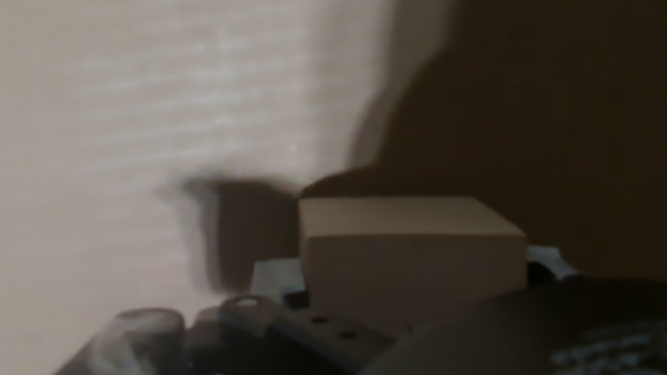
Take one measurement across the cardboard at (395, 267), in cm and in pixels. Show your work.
True size: about 4.5 cm
Opposite edges: (303, 267), (526, 267)
Size in pixels = 526 - 303 = 223 px
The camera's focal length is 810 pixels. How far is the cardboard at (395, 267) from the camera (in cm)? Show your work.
Depth = focal length * true size / size in pixels = 810 * 4.5 / 223 = 16.3 cm
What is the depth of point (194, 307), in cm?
24.7
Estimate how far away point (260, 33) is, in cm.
24.1
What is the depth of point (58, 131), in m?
0.245
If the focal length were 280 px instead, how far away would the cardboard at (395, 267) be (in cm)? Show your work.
Depth = focal length * true size / size in pixels = 280 * 4.5 / 223 = 5.7 cm
